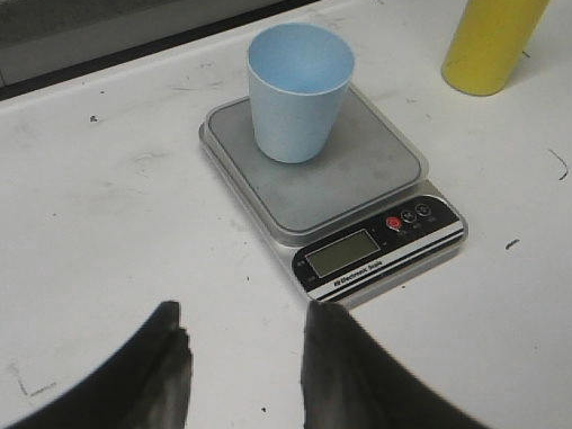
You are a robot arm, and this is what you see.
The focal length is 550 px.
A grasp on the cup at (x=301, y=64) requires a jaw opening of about 6.5 cm.
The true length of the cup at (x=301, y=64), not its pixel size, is 10.0 cm.
